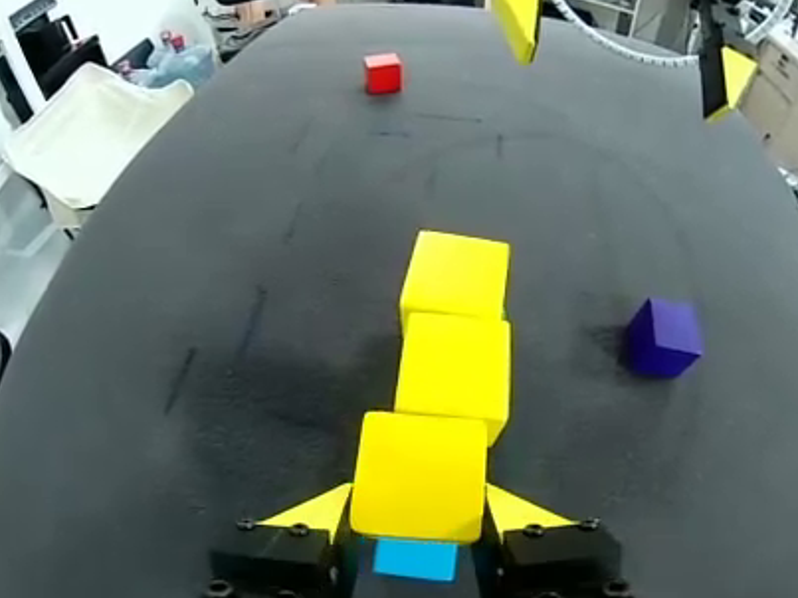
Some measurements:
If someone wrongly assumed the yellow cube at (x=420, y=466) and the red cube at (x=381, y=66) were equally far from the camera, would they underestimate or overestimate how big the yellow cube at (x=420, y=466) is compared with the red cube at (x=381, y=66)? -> Overestimate
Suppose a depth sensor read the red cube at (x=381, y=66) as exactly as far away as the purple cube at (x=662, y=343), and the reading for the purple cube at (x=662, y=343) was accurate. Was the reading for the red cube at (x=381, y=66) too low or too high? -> Too low
